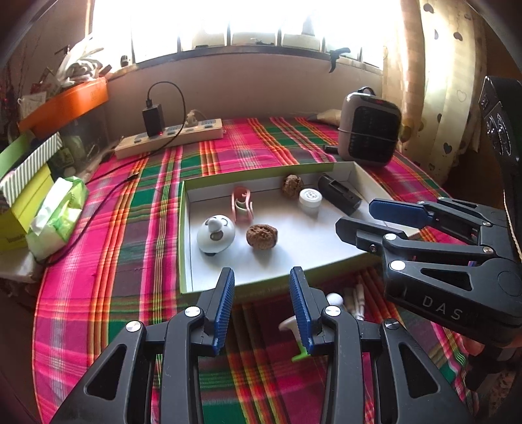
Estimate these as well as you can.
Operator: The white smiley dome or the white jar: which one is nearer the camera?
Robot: The white smiley dome
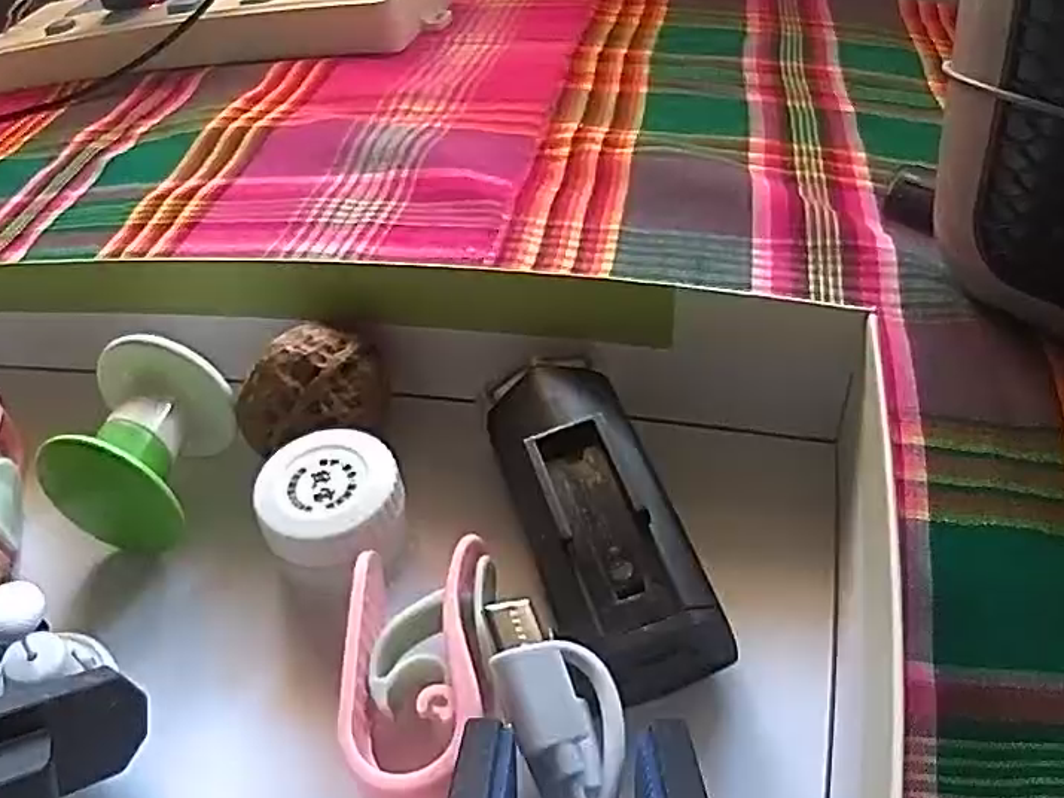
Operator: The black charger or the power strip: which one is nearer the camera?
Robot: The black charger
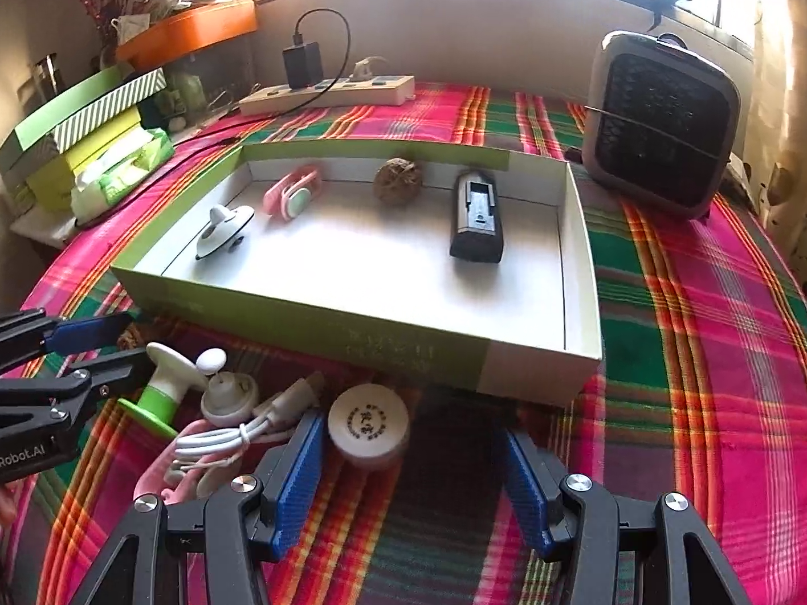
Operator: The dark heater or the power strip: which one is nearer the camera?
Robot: The dark heater
